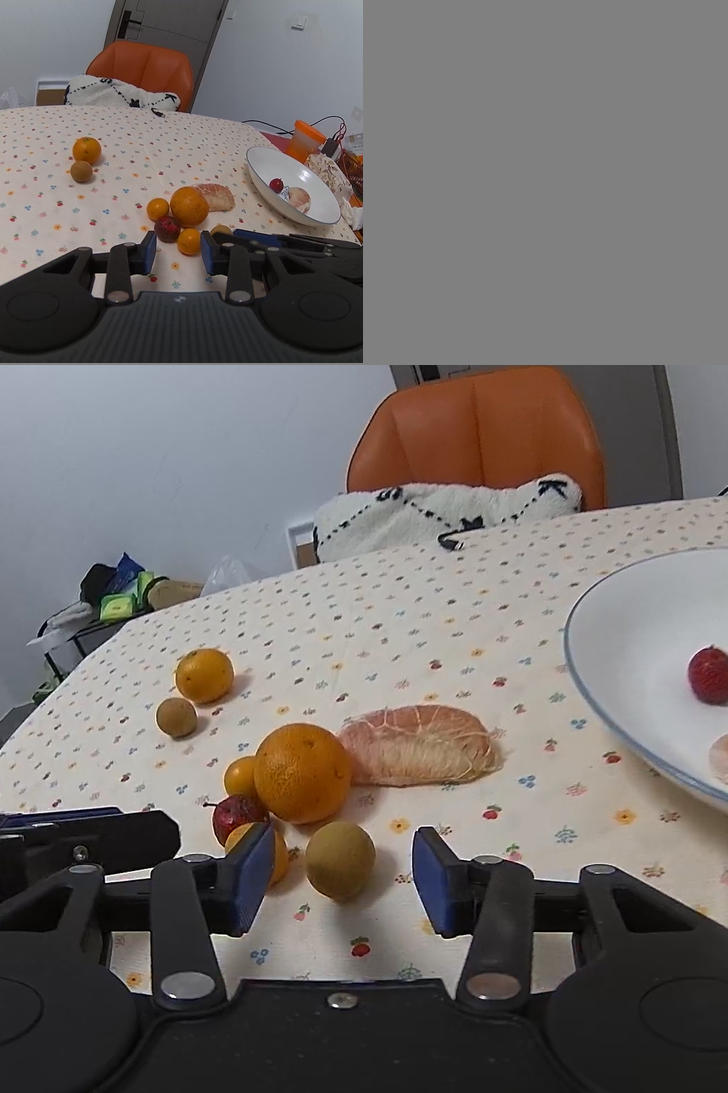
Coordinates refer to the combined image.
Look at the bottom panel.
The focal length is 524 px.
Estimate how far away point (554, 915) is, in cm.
8.6
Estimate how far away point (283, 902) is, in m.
0.181
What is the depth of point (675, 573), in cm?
22.6
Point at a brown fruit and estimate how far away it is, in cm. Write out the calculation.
Pixel: (340, 859)
Endpoints: (322, 895), (357, 825)
Size in pixels = sqrt((357 - 322)^2 + (895 - 825)^2) = 78 px
Actual size ≈ 2.7 cm
Distance = focal length * actual size / size in pixels = 524 * 2.7 / 78 = 18.1 cm
